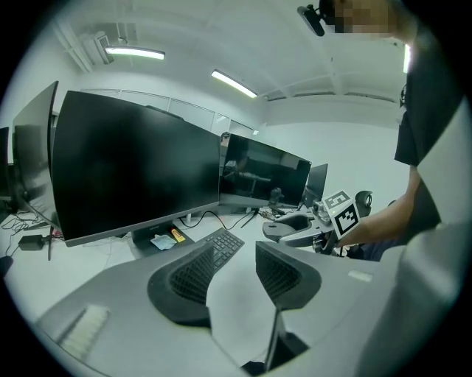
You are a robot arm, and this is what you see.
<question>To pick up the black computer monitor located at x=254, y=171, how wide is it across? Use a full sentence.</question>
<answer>The black computer monitor located at x=254, y=171 is approximately 35.8 centimeters in width.</answer>
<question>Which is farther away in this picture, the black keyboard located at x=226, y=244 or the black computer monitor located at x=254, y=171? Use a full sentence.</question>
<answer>Looking at the black keyboard located at x=226, y=244 and the black computer monitor located at x=254, y=171, the one further back is the black computer monitor.</answer>
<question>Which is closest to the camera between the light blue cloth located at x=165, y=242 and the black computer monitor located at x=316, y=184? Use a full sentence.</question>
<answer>Checking the light blue cloth located at x=165, y=242 against the black computer monitor located at x=316, y=184, the one with less depth is the light blue cloth.</answer>
